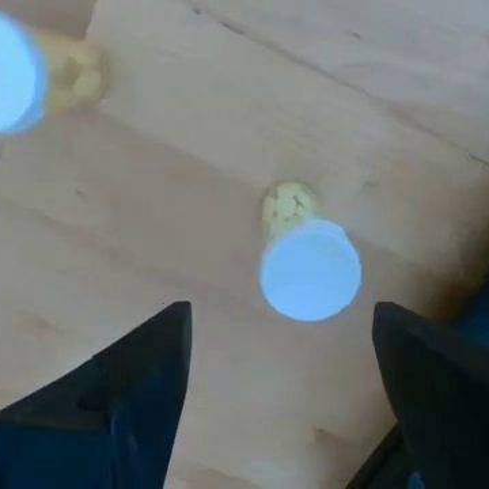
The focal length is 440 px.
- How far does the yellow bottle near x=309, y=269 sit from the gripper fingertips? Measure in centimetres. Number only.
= 1.4
